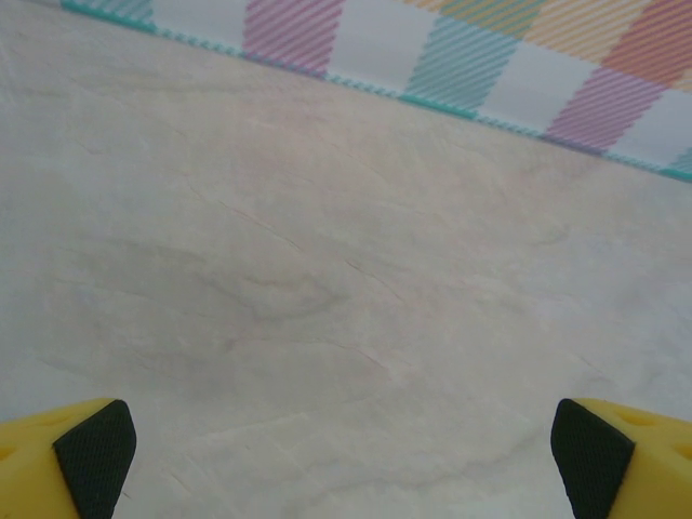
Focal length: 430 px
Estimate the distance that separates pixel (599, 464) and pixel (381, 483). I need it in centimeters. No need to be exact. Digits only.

18

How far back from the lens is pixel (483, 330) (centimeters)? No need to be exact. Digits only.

31

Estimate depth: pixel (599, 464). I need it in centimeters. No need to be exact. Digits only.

8

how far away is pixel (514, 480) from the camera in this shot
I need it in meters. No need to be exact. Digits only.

0.26

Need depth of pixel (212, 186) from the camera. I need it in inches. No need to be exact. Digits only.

12

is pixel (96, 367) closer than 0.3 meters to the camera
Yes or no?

Yes.

